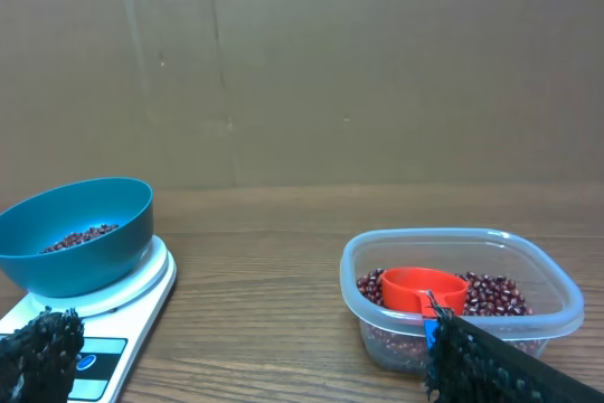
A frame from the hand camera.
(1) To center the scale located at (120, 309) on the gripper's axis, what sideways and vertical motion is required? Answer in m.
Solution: 0.14m left; 0.17m down
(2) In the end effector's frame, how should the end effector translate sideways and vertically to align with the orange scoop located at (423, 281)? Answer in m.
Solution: 0.14m right; 0.12m down
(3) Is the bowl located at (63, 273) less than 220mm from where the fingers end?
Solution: no
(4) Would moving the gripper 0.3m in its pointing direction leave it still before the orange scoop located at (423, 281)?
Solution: no
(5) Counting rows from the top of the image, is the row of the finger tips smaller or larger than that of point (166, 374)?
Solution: smaller
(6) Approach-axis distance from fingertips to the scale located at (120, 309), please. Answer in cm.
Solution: approx. 20cm
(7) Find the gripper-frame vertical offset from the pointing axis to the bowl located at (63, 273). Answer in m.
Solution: 0.12m down
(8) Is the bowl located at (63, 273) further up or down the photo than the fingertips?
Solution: up
